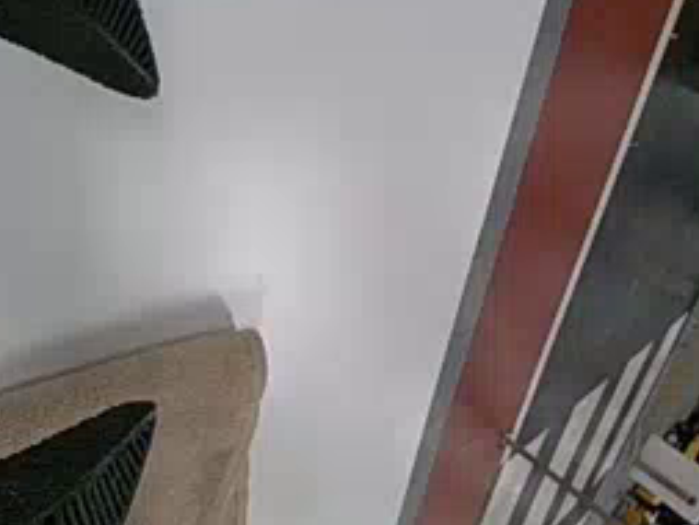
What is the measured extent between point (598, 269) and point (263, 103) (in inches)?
127.91

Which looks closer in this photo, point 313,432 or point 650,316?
point 313,432

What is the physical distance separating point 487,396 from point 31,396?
9.478 feet

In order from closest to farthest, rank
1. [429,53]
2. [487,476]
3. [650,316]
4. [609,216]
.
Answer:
[429,53] < [609,216] < [487,476] < [650,316]

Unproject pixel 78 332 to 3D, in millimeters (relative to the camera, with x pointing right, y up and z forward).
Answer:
(-122, -32, 281)

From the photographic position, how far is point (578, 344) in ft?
11.709

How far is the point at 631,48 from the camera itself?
2.326 meters

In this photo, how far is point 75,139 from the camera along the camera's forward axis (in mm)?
238

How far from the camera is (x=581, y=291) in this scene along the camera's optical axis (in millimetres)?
3191

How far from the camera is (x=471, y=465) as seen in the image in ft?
10.752

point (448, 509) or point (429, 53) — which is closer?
point (429, 53)

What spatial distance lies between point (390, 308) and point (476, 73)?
178 mm

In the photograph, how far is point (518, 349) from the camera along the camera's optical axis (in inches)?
116.38

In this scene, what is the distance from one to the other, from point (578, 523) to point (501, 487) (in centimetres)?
342.0

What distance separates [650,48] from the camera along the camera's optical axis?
7.998ft

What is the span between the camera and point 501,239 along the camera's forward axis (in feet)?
7.633

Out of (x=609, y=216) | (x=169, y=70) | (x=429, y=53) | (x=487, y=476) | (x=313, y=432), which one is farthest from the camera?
(x=487, y=476)

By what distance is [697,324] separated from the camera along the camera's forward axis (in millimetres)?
5884

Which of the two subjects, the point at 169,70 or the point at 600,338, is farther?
the point at 600,338

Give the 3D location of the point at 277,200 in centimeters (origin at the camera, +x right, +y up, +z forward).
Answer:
(-3.8, 3.3, 32.3)

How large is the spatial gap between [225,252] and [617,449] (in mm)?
6589

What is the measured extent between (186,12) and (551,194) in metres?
2.376

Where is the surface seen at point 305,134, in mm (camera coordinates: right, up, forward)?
(-22, 67, 313)
